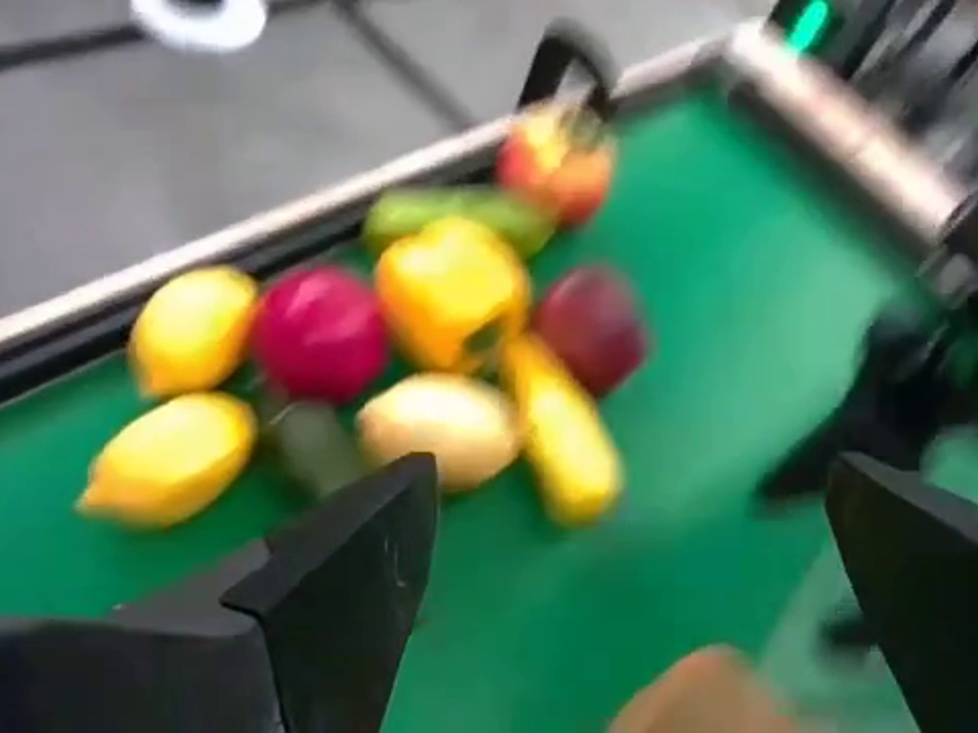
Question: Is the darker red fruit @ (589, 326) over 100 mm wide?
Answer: no

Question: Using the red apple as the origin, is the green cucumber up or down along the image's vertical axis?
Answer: up

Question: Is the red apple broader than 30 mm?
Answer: yes

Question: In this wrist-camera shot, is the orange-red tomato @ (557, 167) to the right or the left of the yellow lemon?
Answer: right

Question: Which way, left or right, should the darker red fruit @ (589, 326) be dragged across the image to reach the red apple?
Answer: left

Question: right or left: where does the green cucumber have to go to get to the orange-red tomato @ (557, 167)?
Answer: right

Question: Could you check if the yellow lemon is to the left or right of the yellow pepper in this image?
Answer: left

